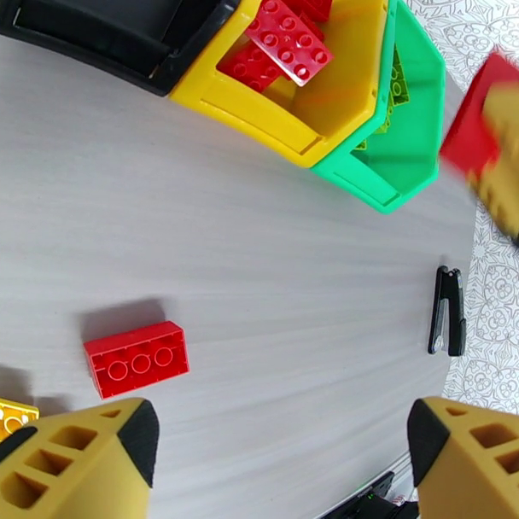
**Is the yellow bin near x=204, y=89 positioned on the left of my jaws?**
yes

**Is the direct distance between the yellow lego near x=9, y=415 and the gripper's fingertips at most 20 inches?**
yes

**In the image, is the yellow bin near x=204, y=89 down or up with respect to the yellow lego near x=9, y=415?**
up

